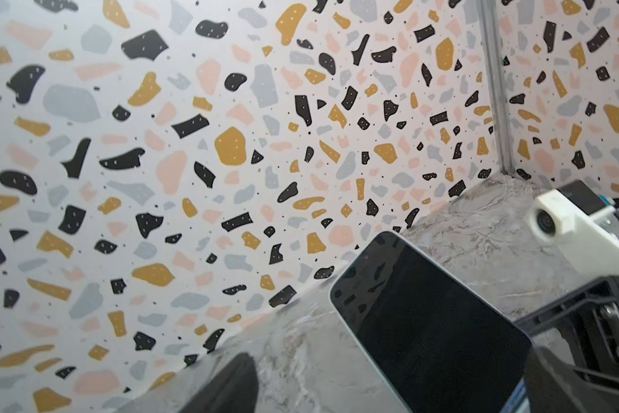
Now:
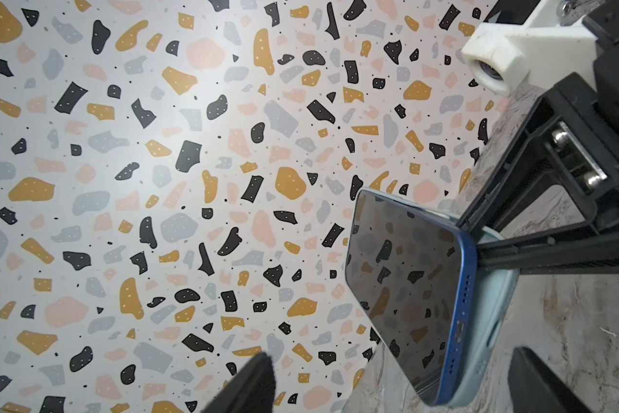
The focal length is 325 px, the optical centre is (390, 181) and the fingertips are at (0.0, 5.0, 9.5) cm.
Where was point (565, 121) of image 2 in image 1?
[617, 305]
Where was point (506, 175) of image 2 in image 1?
[560, 313]
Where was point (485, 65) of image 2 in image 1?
[548, 217]
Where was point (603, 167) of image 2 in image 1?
out of view
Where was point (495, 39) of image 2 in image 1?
[568, 211]
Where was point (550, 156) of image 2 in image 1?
[591, 317]
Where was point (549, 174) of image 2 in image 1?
[565, 322]
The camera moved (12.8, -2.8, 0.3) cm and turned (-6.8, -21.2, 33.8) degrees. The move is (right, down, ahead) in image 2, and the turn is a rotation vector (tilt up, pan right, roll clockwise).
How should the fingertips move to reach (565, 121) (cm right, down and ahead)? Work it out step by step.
In image 1: (617, 305)
Lens distortion: small
With the camera's turn undone = (617, 305) rotated by (6.8, 21.2, -33.8) degrees = (904, 53)
Shift in x = 904 - 565 = 339 px
Pixels from centre = 904 - 390 = 514 px
Depth = (focal length · move right - pixels from centre · move ahead) / shift = (325 · 12.8 - 514 · 0.3) / 339 = (4160 - 154.2) / 339 = 4005.8 / 339 = 11.8 cm
Right of the camera = (x - centre x) · depth / focal length = (565 - 390) · 11.8 / 325 = 6.4 cm
Down from the camera = (y - centre y) · depth / focal length = (121 - 181) · 11.8 / 325 = -2.2 cm
Offset = (right, down, depth) - fingertips = (6.4, -2.2, 11.8) - (0.0, 5.0, 9.5) = (6.4, -7.2, 2.3) cm
Between the fingers? no
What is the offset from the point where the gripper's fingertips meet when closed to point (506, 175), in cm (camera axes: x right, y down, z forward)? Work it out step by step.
In image 1: (560, 313)
Lens distortion: small
With the camera's turn undone = (560, 313) rotated by (6.8, 21.2, -33.8) degrees = (805, 114)
Shift in x = 805 - 506 = 299 px
Pixels from centre = 805 - 390 = 415 px
Depth = (focal length · move right - pixels from centre · move ahead) / shift = (325 · 12.8 - 415 · 0.3) / 299 = (4160 - 124.5) / 299 = 4035.5 / 299 = 13.5 cm
Right of the camera = (x - centre x) · depth / focal length = (506 - 390) · 13.5 / 325 = 4.8 cm
Down from the camera = (y - centre y) · depth / focal length = (175 - 181) · 13.5 / 325 = -0.2 cm
Offset = (right, down, depth) - fingertips = (4.8, -0.2, 13.5) - (0.0, 5.0, 9.5) = (4.8, -5.2, 4.0) cm
Between the fingers? no
